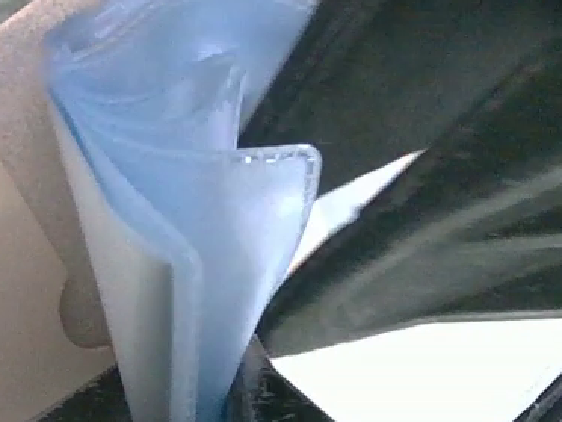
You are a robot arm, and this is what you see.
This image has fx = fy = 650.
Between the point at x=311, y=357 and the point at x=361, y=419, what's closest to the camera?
point at x=311, y=357
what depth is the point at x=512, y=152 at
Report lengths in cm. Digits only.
7.5
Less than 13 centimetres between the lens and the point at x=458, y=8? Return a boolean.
True
